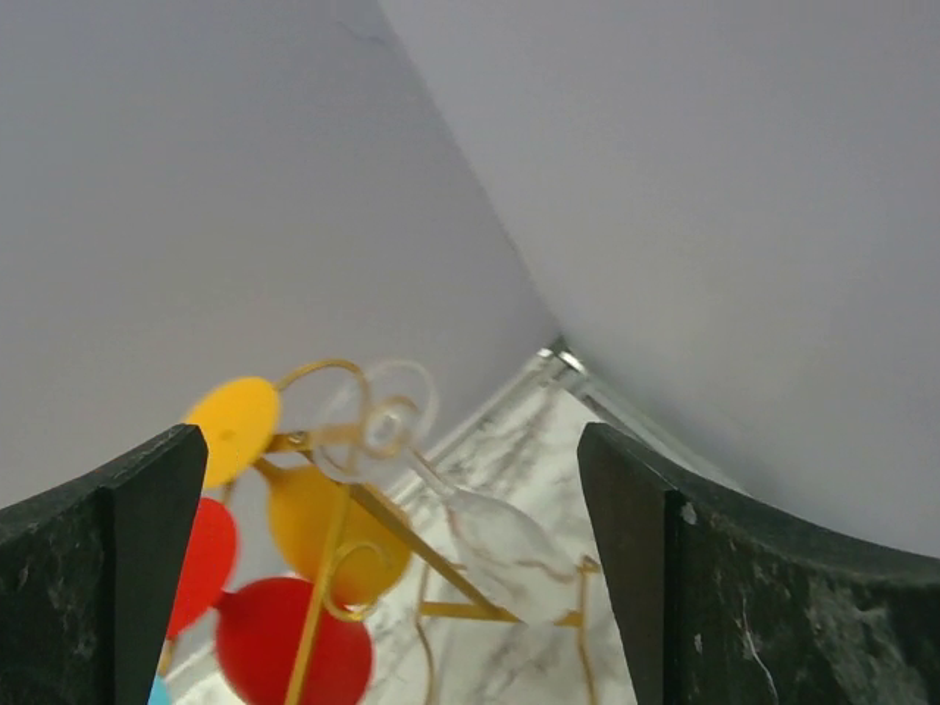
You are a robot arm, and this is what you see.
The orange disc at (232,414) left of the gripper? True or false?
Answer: true
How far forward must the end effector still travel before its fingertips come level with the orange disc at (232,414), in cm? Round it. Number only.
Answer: 13
